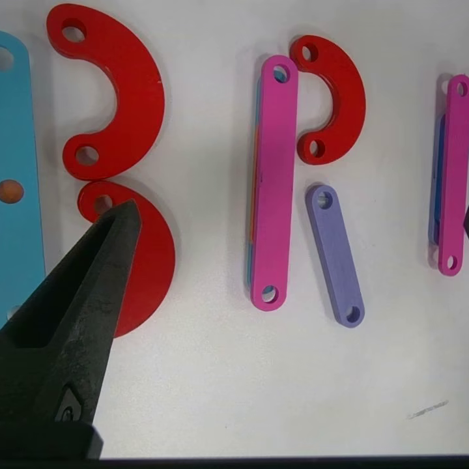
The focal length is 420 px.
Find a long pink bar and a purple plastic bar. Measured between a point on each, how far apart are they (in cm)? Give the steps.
Long pink bar: pixel (460, 86), depth: about 27.4 cm
Purple plastic bar: pixel (321, 196), depth: about 24.1 cm
Difference in the image plane: about 12.1 cm
Depth difference = 27.4 - 24.1 = 3.3 cm
Distance = sqrt(difference in the image plane^2 + depth difference^2) = sqrt(12.1^2 + 3.3^2) = 12.5 cm
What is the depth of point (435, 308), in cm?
29.0
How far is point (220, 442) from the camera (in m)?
0.226
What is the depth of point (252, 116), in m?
0.219
